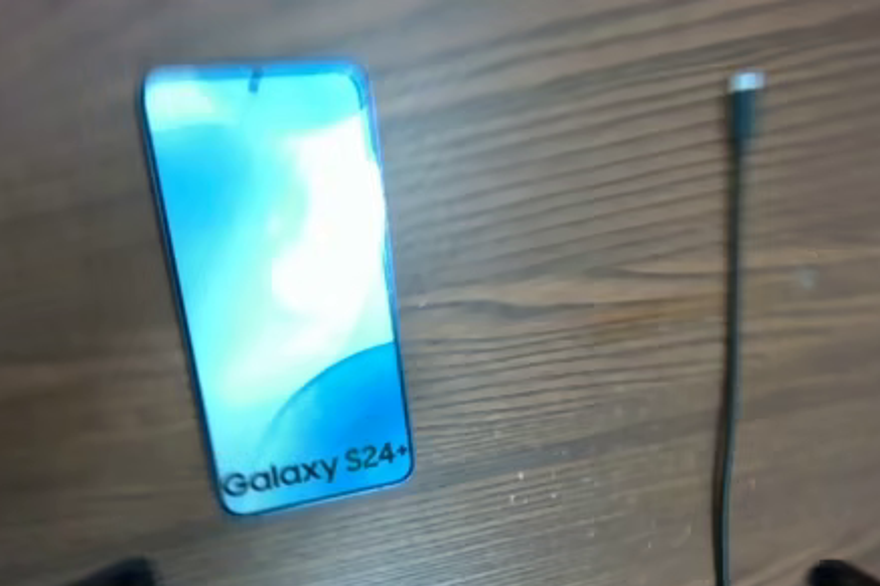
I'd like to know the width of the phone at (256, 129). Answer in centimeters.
The physical width of the phone at (256, 129) comes out to 7.7 cm.

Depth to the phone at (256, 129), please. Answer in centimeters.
The phone at (256, 129) lies at roughly 22.7 cm from the camera.

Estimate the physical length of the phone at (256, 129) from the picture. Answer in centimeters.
The estimated length of the phone at (256, 129) is 16.0 cm.

